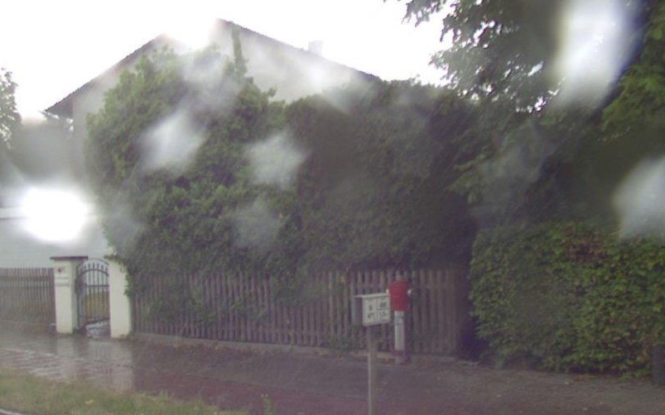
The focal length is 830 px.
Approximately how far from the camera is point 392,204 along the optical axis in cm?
1007

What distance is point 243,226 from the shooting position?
11327 mm

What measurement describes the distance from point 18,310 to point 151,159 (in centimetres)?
457

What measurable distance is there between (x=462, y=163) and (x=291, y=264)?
8.34ft

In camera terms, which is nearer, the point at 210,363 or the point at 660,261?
the point at 660,261

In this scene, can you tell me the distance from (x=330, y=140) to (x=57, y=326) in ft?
21.7

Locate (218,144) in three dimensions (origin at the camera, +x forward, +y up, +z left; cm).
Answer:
(1261, 95, 177)

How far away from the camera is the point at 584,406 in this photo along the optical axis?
24.5ft

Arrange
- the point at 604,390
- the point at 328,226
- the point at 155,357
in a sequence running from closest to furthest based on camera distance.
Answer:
the point at 604,390, the point at 328,226, the point at 155,357

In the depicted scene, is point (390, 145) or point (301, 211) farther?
point (301, 211)

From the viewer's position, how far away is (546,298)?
902cm

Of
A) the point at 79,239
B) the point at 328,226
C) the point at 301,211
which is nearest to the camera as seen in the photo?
the point at 328,226

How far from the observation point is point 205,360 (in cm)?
1131

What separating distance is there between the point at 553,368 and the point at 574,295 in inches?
34.3

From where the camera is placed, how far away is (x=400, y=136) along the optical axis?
390 inches

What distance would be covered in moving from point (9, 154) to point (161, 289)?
20.0 metres

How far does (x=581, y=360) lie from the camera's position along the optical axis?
894 centimetres

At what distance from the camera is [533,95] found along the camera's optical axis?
30.4ft

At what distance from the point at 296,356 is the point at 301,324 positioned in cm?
47

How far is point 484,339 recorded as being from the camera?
1088cm

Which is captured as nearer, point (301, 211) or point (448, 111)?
point (448, 111)

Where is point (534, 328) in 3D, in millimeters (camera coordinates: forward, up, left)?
(9074, -1260, -2112)

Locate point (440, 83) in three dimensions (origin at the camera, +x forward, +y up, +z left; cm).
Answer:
(1134, 159, -138)
